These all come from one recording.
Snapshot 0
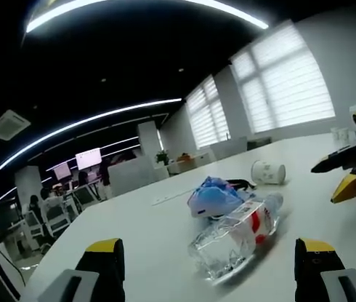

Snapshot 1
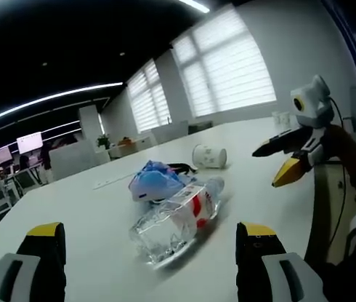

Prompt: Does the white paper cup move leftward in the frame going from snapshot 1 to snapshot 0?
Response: no

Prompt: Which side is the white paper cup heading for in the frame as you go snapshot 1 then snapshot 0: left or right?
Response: right

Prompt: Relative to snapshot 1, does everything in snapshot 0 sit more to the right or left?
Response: right

